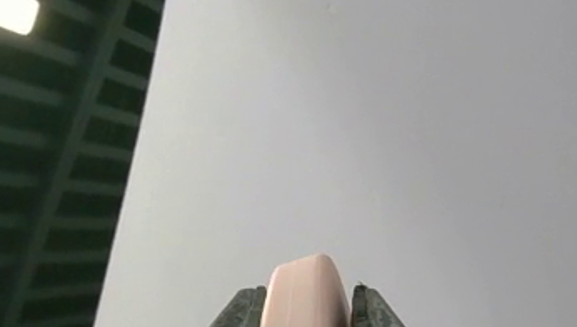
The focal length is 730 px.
Query: For this image, is the camera closer to point (139,89) or not, when compared with point (312,212)?
1: No
2: Yes
Result: 1
Query: What's the length of the vector from point (139,89) to point (57,324)?
1: 0.496 m
2: 0.227 m
3: 2.375 m
4: 1.085 m
Result: 4
Query: distance from camera to point (291,87)?
1: 2.483 m
2: 0.864 m
3: 1.465 m
4: 4.208 m
Result: 2
Query: Tell me the depth offset from point (407,306) to point (220,182).
1: 0.126 m
2: 0.178 m
Result: 1
